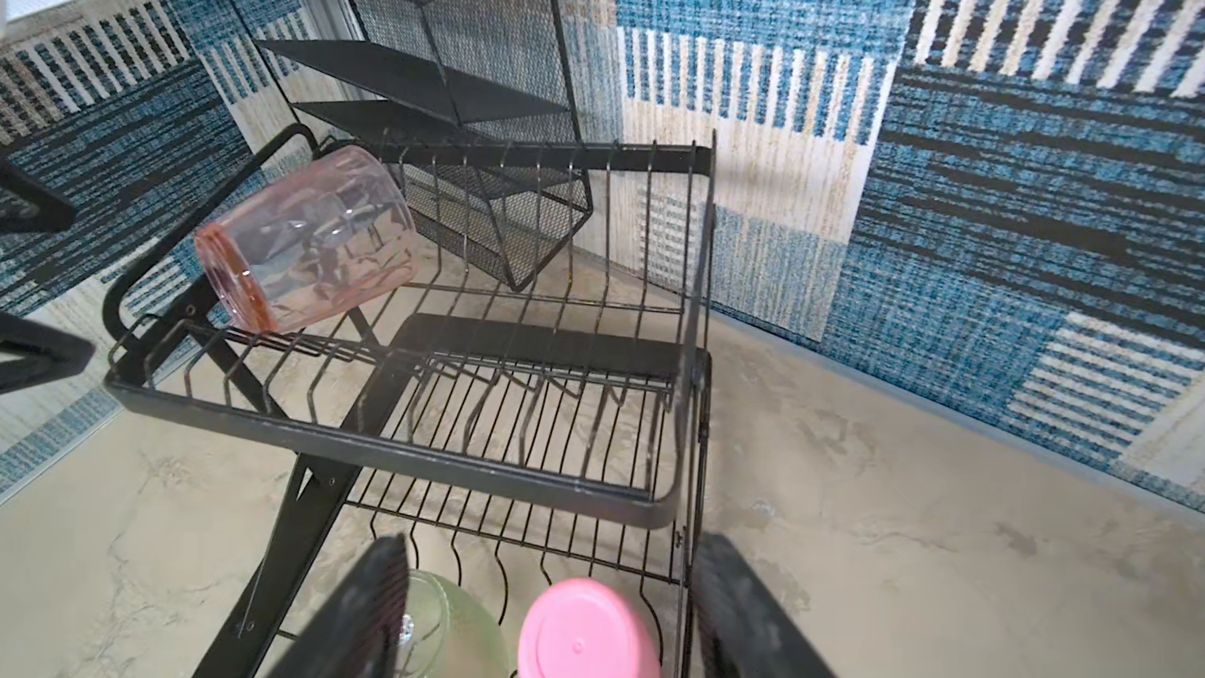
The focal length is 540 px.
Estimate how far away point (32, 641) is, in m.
0.423
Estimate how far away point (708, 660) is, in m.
0.088
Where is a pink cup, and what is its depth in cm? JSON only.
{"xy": [587, 668], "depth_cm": 24.6}
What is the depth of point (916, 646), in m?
0.335
